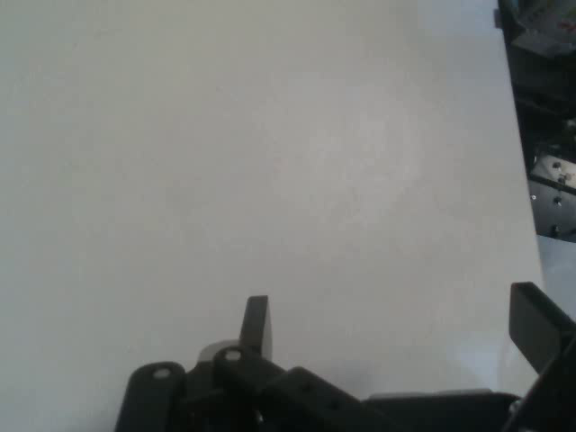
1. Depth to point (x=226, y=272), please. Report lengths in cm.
30 cm
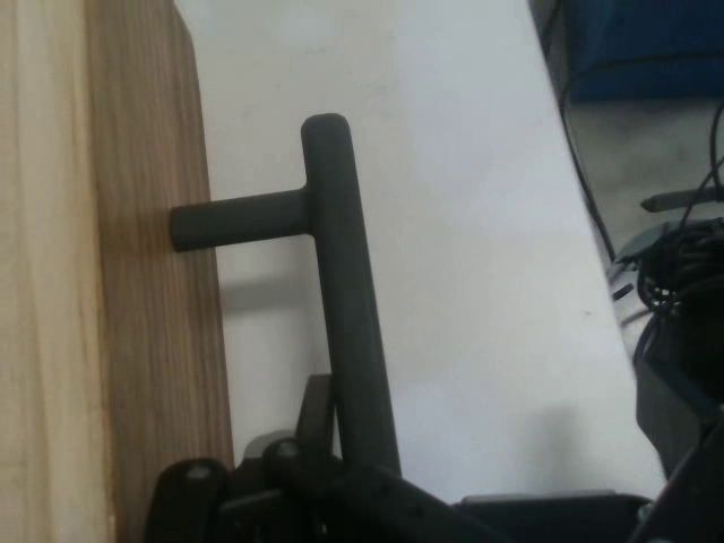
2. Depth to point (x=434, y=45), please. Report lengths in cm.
29 cm
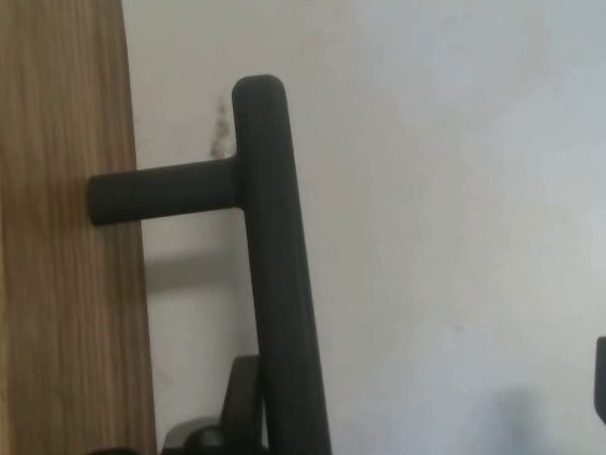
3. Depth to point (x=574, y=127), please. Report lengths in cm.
26 cm
